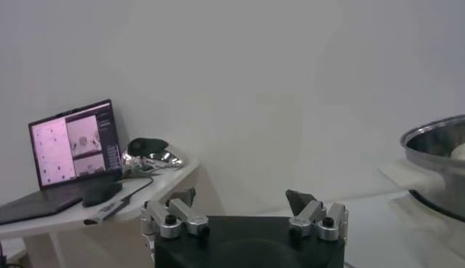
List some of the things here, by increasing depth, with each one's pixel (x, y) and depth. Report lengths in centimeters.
1. black object: [415, 194], 34.3 cm
2. metal bowl: [431, 146], 40.8 cm
3. black computer mouse: [94, 195], 52.7 cm
4. silver foil bag: [142, 157], 71.5 cm
5. black object: [142, 147], 71.8 cm
6. open laptop: [74, 150], 81.2 cm

